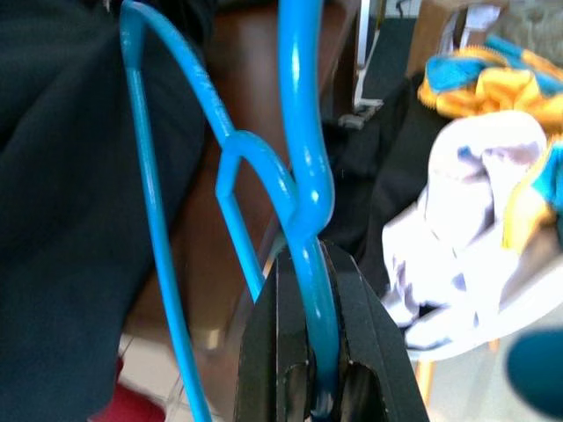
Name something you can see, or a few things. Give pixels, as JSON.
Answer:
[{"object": "blue hanger", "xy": [299, 177]}]

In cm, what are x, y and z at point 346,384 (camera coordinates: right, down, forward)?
(1.2, 3.4, 6.6)

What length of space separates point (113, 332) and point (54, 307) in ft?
0.13

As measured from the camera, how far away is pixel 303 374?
6.4 centimetres

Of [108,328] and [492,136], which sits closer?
[108,328]

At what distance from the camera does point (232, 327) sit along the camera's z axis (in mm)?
211

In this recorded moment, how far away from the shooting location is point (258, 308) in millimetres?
75

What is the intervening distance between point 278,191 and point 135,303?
18.0 centimetres

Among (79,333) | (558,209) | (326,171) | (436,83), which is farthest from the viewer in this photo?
(436,83)

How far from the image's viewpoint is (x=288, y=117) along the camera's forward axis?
62 mm

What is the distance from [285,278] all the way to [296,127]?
0.04 m

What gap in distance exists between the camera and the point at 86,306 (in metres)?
0.19

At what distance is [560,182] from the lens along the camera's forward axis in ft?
0.88

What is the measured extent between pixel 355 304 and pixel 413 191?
0.32m

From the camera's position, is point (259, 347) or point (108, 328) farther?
point (108, 328)

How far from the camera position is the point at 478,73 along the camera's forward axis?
0.40 m

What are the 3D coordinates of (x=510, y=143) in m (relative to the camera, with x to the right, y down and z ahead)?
(0.198, -0.051, 0.305)

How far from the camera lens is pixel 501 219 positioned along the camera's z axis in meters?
0.30
